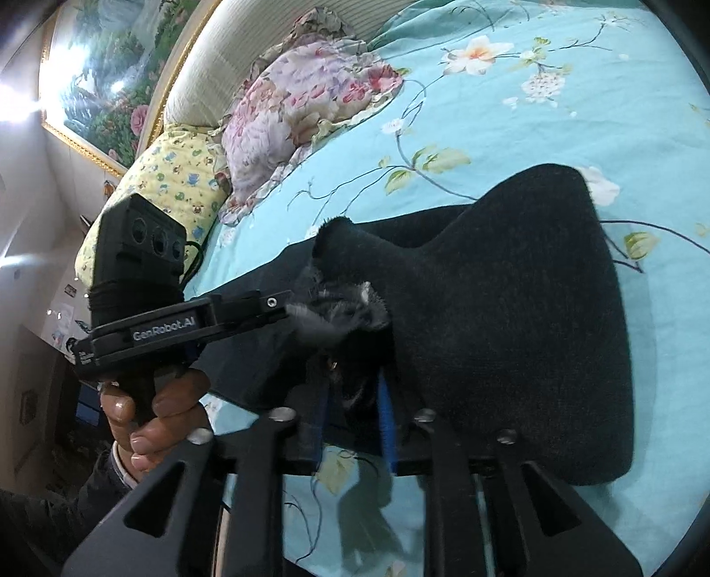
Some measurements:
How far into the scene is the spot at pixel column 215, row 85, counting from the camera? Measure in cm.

43.0

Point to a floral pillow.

column 301, row 110

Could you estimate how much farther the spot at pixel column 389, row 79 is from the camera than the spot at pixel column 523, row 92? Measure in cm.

16.9

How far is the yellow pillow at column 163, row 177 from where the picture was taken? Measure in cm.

50.7

